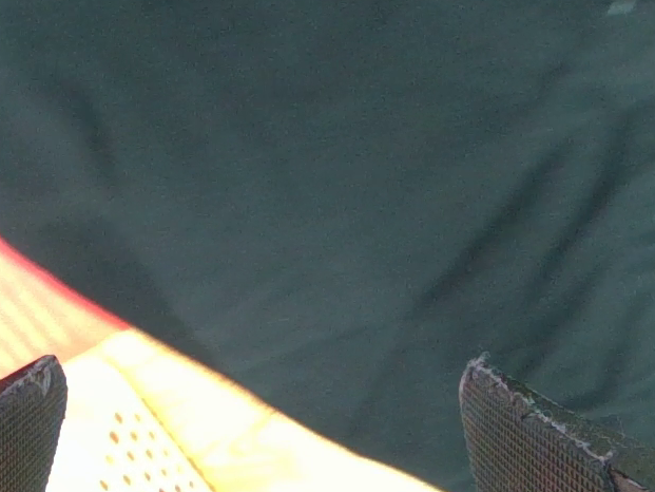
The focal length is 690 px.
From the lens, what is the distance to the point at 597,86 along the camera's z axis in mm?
237

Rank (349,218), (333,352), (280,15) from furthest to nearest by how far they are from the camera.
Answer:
(333,352)
(349,218)
(280,15)

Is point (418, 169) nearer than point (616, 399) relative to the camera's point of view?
Yes

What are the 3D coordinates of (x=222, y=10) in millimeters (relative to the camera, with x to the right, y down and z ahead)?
(-36, -78, 231)

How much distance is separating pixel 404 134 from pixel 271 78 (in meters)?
0.050

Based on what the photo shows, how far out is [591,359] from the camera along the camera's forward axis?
280mm

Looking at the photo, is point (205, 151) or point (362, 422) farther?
point (362, 422)

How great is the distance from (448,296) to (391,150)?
63 mm

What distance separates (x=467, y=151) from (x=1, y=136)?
0.553 ft

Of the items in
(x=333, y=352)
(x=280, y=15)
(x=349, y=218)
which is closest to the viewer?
(x=280, y=15)

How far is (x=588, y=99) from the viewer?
0.239 metres

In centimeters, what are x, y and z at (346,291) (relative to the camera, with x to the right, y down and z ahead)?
(0.7, 1.8, 27.3)

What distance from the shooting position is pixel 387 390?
291mm

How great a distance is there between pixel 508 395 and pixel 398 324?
15.6 cm

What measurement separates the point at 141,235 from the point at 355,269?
85 mm

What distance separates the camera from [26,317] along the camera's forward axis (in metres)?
0.281

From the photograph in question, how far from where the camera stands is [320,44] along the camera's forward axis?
0.772 ft

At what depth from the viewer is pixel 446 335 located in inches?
10.98

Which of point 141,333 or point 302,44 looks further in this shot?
point 141,333

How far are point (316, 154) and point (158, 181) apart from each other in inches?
2.37

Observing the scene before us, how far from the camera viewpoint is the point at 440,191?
25.5 cm

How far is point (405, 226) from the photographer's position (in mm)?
261

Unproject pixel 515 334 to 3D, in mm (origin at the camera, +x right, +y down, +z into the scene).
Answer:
(73, 35, 277)
